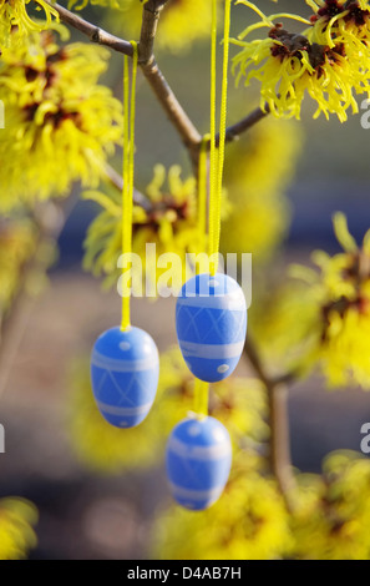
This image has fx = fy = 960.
Please compute the straight-line distance between pixel (288, 72) and the blue easter egg near (211, 326). Answer: 3.2 inches
Along the viewing direction, how far away is the blue easter egg near (211, 326)? Answer: 11.4 inches
Estimate depth: pixel (199, 312). Answer: 11.4 inches
